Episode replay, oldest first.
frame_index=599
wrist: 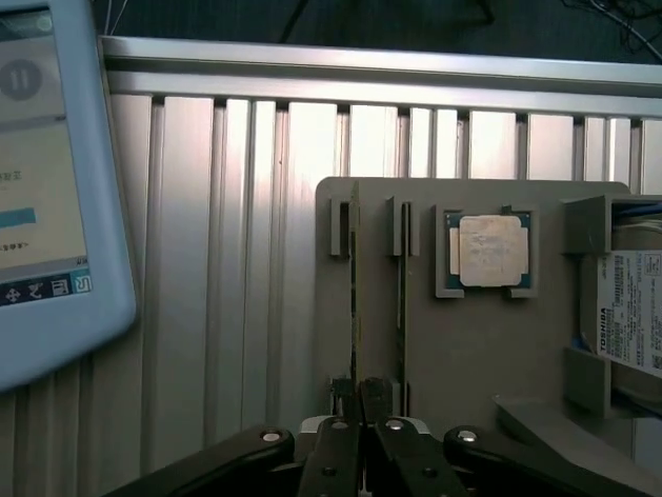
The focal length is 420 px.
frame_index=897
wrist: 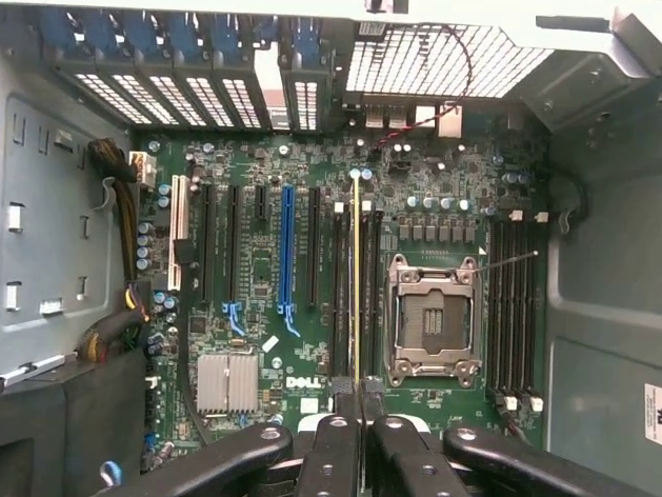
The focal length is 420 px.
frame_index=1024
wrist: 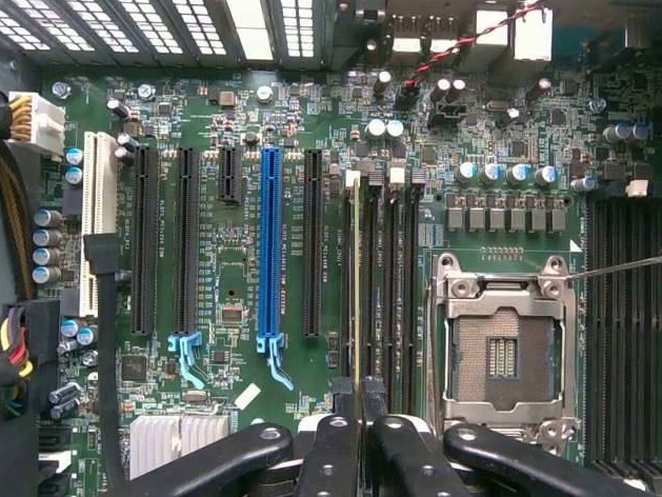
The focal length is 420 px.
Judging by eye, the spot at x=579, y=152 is 21.1 cm from the camera.
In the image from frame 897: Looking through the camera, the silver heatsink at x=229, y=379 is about 30.8 cm away.
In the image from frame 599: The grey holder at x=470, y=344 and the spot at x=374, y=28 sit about 106.6 cm from each other.
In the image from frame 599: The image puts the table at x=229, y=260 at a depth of 26.6 cm.
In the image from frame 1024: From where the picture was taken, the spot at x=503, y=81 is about 20.6 cm away.
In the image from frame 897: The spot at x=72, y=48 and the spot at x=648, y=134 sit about 31.7 cm from each other.
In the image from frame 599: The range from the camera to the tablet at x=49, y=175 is 23.2 cm.
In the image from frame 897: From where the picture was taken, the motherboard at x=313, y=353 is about 32.2 cm away.
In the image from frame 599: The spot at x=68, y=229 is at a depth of 23.0 cm.
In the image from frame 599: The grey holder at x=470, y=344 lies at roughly 26.2 cm from the camera.
